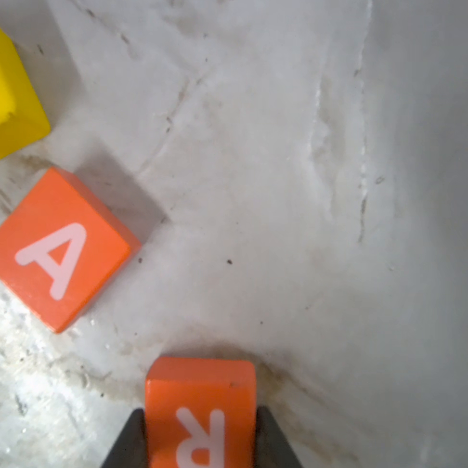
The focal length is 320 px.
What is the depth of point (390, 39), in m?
0.10
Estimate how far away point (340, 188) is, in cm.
9.7
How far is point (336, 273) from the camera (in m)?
0.10
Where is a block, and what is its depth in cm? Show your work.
Position in the image: (199, 408)
Edge pixels: (146, 426), (254, 431)
Span in pixels = sqrt((254 - 146)^2 + (431 - 426)^2) = 108 px
Physical span: about 2.8 cm
Distance from the camera = focal length * physical span / span in pixels = 320 * 2.8 / 108 = 8.3 cm
